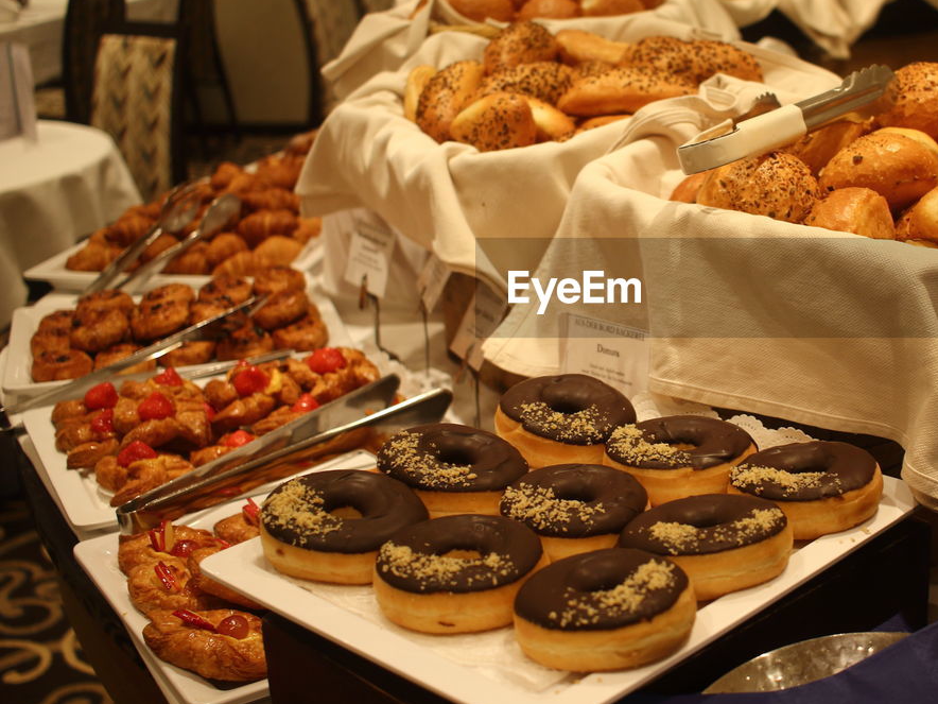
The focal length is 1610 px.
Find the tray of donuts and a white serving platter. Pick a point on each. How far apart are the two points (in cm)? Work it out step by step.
Tray of donuts: at (556, 549), depth: about 86.3 cm
White serving platter: at (496, 680), depth: about 78.9 cm
Offset across the image: about 5.7 cm
Depth offset = 86.3 - 78.9 = 7.4 cm
Total distance = sqrt(offset across the image^2 + depth offset^2) = sqrt(5.7^2 + 7.4^2) = 9.3 cm
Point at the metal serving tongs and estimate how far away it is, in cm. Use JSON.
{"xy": [289, 449], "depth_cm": 109.9}
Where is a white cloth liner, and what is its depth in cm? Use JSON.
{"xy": [869, 304], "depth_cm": 95.7}
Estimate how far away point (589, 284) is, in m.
1.142
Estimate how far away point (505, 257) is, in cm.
125.4
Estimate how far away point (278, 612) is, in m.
0.856
